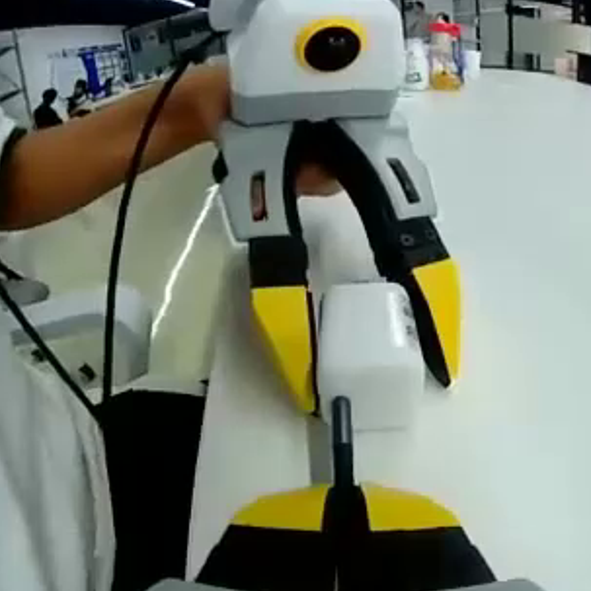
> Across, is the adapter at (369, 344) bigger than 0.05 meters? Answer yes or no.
No.
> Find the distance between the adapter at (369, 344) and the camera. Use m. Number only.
0.136
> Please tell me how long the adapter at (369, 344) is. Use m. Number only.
0.054
